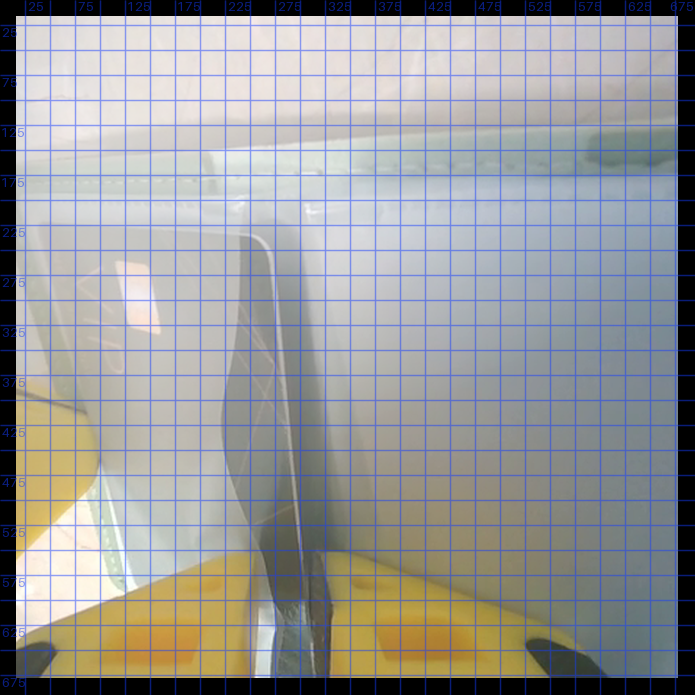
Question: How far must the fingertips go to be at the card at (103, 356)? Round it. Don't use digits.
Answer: five centimetres

